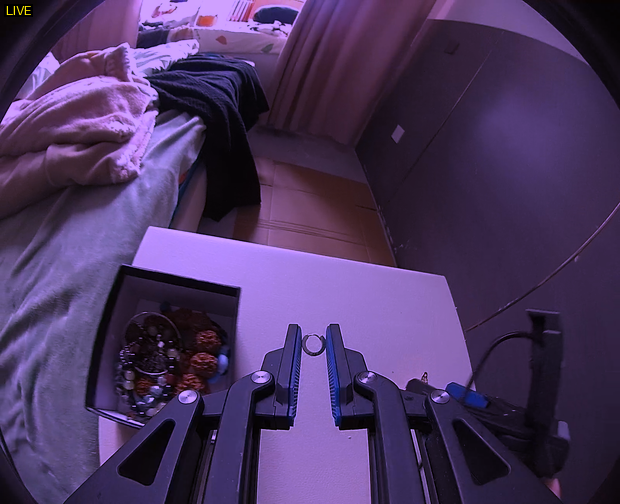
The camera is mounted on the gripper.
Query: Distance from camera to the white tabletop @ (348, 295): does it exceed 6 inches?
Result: Yes
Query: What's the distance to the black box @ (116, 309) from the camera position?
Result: 5 inches
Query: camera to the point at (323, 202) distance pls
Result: 42 inches
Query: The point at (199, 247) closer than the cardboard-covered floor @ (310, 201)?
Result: Yes
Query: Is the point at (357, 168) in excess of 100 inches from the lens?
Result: No
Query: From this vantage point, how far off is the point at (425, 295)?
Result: 12 inches
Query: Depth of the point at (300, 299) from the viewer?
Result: 10 inches
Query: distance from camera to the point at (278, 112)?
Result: 47 inches
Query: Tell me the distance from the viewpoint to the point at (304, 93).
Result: 44 inches
